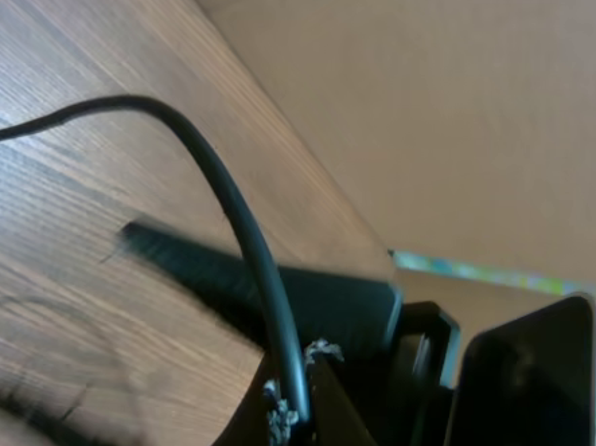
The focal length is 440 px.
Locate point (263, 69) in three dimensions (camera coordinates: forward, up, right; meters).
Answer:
(0.629, 0.222, -0.051)

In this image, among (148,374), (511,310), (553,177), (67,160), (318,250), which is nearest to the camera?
(67,160)

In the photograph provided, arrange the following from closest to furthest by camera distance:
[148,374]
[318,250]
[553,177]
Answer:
[148,374]
[553,177]
[318,250]

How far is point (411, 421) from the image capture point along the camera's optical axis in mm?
120

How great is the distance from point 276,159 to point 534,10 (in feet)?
1.34

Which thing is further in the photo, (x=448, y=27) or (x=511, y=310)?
(x=511, y=310)

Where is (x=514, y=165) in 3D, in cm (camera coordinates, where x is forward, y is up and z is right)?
(60.0, 7.9, 30.0)

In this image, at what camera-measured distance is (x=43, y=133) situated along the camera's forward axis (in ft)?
1.42

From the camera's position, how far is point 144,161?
1.713ft

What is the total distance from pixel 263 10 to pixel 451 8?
0.23 meters

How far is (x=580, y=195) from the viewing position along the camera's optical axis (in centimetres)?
59.7

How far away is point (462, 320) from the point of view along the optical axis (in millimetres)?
939

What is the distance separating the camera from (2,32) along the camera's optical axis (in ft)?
1.30

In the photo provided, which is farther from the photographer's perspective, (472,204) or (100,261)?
(472,204)

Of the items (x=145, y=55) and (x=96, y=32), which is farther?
(x=145, y=55)

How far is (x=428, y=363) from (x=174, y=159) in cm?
48.1

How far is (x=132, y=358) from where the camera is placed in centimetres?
53.2

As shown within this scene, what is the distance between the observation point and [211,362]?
63.3 centimetres

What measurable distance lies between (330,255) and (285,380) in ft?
2.55

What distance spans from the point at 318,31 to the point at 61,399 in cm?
51.1

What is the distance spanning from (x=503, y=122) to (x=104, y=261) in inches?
19.91

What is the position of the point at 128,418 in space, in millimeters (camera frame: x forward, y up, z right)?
(535, -239, -207)

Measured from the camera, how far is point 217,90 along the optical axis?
23.57 inches
